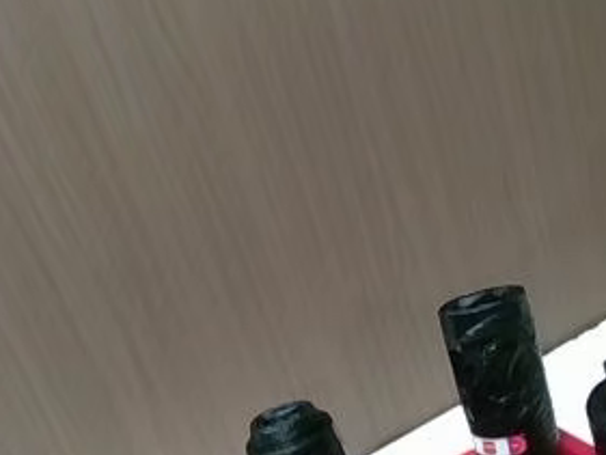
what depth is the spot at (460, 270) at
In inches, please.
25.2 inches
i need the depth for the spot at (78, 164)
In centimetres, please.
52.6 centimetres
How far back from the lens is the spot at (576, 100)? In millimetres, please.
657 millimetres
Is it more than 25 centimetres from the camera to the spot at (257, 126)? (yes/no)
yes
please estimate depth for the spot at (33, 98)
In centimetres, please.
51.0 centimetres
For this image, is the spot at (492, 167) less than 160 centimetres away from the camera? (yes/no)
yes
